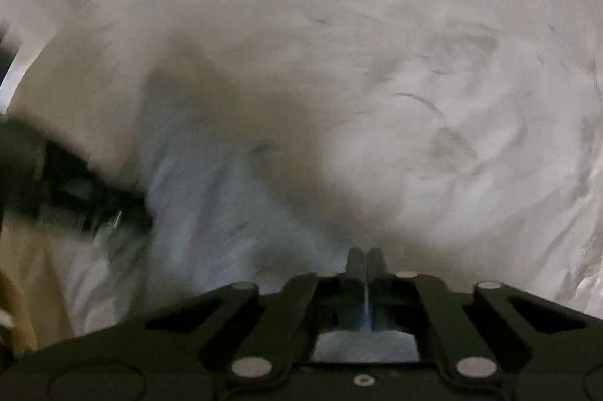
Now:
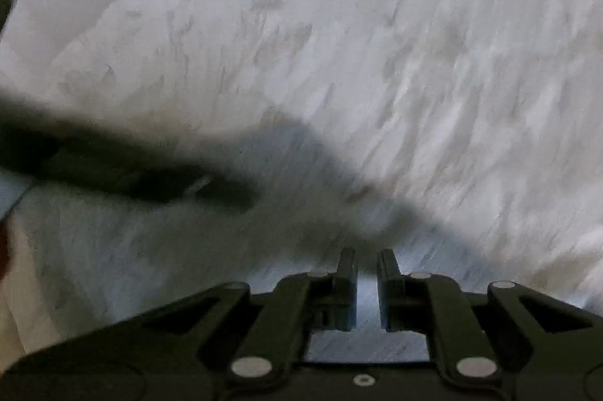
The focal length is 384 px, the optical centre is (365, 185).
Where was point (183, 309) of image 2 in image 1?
on the gripper
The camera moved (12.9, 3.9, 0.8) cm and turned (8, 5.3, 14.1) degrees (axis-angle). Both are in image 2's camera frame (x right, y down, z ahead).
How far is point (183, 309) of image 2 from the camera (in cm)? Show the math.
Same point in image 1: it moves with the camera, so can't triangulate
Depth: about 7.8 cm
